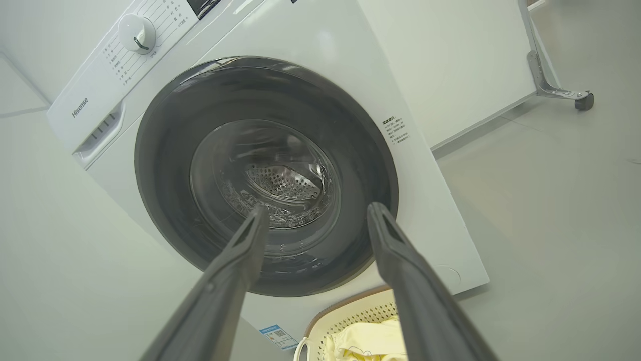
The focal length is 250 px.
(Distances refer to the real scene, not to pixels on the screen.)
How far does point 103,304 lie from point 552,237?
151.1 centimetres

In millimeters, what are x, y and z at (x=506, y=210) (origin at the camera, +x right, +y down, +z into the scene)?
(534, 92, 695)

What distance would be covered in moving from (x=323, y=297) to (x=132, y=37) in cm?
60.7

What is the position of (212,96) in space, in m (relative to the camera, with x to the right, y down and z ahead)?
(-0.157, -0.122, 0.367)

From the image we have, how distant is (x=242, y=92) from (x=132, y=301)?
118.8 cm

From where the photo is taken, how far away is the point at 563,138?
0.785 meters

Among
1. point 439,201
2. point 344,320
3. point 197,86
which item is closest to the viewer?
point 197,86

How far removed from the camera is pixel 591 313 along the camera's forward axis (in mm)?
413

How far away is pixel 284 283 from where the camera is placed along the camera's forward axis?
52.8 cm

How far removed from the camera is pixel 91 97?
0.414 metres

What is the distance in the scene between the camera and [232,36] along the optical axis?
0.355 meters

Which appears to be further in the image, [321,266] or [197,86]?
[321,266]

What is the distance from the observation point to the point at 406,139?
15.86 inches

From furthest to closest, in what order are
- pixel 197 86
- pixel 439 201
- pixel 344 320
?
pixel 344 320
pixel 439 201
pixel 197 86

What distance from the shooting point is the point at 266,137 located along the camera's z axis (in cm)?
44.1

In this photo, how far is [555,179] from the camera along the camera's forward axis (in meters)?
0.679

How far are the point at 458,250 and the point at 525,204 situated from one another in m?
0.354

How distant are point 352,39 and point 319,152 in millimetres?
174

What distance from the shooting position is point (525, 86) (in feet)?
3.162

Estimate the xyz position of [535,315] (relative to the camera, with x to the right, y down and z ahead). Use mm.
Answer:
(422, 265, 464)

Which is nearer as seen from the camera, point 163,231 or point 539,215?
point 163,231

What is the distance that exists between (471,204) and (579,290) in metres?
0.365

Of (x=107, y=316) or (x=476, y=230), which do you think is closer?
(x=476, y=230)
